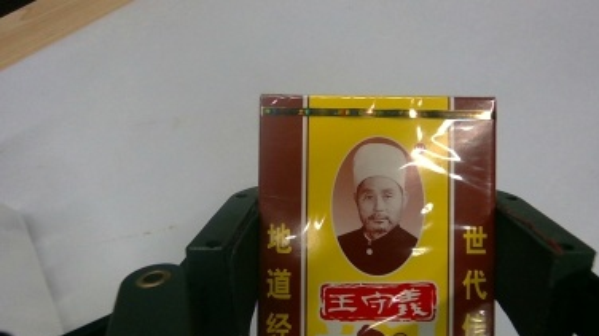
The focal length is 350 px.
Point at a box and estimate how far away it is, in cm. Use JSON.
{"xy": [376, 177], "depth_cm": 7.6}
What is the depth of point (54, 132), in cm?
21.8
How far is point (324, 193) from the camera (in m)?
0.076
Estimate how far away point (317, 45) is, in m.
0.237
